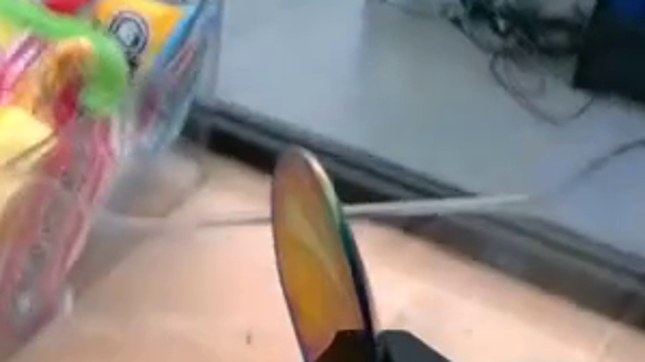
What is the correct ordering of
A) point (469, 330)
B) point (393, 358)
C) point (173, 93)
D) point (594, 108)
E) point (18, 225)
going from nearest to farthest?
point (393, 358)
point (18, 225)
point (469, 330)
point (173, 93)
point (594, 108)

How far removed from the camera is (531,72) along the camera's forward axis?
7.596 ft

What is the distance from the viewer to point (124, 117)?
292 millimetres

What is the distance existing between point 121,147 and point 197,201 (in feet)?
0.210

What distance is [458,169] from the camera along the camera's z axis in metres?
1.864

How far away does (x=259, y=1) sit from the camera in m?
2.617

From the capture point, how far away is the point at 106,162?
29.0 centimetres

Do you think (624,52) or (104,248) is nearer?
(104,248)

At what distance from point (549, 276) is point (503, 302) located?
0.077ft

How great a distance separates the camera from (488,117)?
208.1cm

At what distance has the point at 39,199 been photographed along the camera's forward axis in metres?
0.260

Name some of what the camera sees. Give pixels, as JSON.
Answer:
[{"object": "metallic spoon", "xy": [318, 268]}]

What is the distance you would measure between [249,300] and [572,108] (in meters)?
2.024

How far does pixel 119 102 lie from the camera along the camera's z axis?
0.933ft

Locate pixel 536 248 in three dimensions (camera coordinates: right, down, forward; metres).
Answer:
(0.099, 0.032, 0.325)

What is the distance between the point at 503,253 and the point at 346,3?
2.425 metres

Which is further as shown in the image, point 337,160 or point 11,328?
point 337,160

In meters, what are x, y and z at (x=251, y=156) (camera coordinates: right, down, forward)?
(-0.038, -0.013, 0.372)
